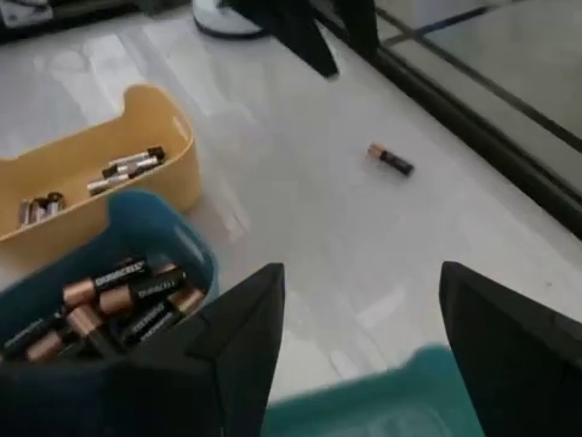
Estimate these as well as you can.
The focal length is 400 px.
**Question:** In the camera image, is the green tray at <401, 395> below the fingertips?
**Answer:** Yes.

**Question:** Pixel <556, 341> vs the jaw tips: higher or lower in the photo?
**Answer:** In the photo, pixel <556, 341> appears lower than the jaw tips.

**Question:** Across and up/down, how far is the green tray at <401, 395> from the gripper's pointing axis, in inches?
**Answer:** Right by 1 inch, then down by 4 inches.

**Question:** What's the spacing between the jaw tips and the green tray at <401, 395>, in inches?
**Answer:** 6 inches.

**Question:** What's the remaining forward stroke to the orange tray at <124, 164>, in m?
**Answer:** 0.21 meters.

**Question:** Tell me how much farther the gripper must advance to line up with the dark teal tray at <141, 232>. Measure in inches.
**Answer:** 5 inches.

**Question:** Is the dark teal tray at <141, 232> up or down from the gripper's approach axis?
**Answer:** Down.

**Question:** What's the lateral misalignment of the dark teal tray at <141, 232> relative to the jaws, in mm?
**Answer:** Left by 130 millimeters.

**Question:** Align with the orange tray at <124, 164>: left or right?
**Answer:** Left.

